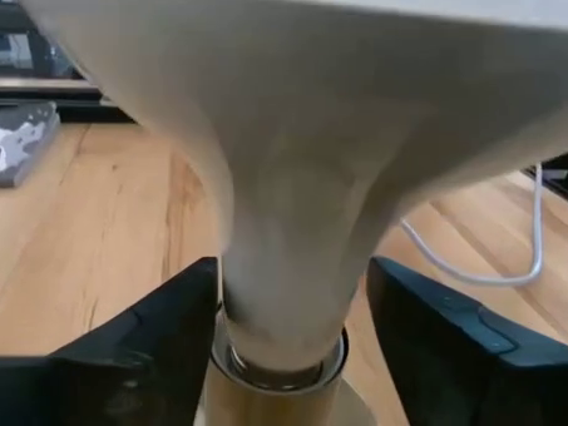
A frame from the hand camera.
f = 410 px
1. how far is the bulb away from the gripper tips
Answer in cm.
6.8 cm
